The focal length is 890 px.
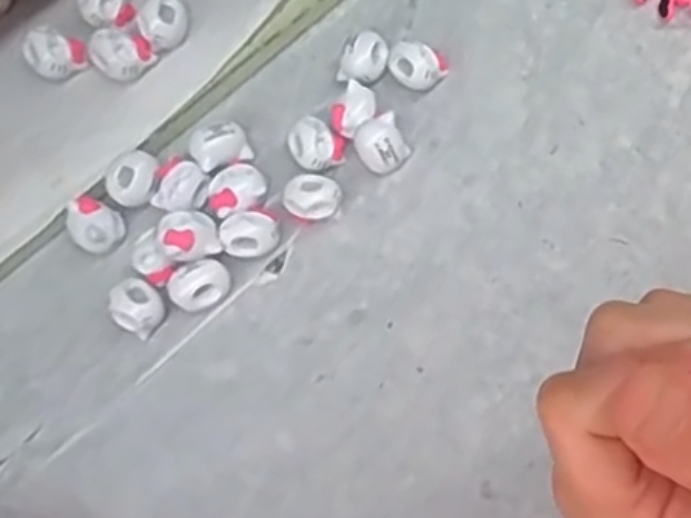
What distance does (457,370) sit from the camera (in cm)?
39.8

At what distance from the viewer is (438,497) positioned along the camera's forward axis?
38.8 centimetres

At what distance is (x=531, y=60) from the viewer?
0.426 metres

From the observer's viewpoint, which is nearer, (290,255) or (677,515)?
(677,515)

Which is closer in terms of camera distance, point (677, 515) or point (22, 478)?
point (677, 515)

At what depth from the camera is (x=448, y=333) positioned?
15.86 inches

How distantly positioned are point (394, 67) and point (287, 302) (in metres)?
0.122

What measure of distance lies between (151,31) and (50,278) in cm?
12.6

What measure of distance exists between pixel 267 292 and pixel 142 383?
0.220ft

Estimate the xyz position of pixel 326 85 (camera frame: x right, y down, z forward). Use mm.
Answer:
(-6, -86, 455)

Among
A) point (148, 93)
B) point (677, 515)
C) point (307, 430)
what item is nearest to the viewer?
point (677, 515)

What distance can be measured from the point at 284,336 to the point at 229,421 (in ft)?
0.144

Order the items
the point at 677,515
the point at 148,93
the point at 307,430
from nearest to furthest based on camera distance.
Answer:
the point at 677,515 < the point at 307,430 < the point at 148,93

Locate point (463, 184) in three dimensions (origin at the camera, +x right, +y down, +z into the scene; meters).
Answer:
(0.057, -0.035, 0.418)

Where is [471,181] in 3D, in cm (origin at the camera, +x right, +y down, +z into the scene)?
(6.0, -3.7, 41.7)

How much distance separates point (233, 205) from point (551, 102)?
0.508 feet

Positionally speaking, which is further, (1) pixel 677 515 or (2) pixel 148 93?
(2) pixel 148 93

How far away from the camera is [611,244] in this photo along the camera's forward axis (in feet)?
1.290

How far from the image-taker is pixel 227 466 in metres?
0.418

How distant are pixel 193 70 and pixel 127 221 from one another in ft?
0.257

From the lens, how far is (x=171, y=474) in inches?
16.68

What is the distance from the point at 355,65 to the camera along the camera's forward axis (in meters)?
0.431

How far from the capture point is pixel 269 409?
1.376ft
